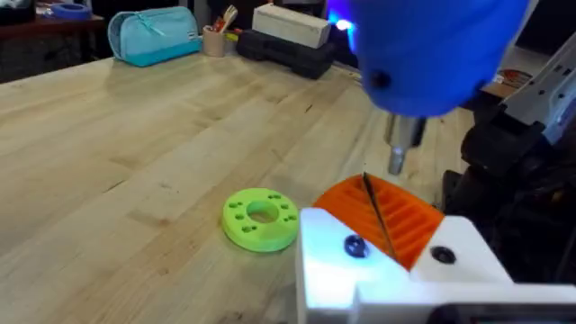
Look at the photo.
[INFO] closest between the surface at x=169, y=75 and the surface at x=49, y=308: The surface at x=49, y=308
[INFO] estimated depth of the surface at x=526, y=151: 36.2 centimeters
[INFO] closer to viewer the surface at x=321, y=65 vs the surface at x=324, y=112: The surface at x=324, y=112
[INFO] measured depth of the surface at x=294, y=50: 79.9 centimeters
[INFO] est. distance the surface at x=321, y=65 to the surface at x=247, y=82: 20.4 centimeters
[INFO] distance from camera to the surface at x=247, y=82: 71.8 centimeters
